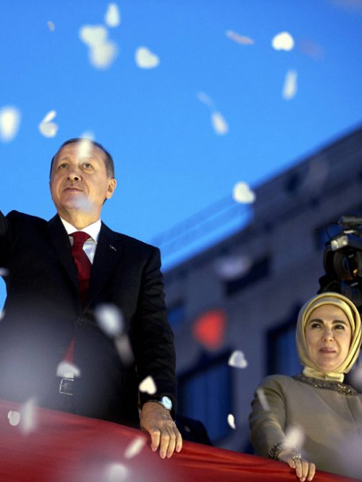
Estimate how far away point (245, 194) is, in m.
6.453
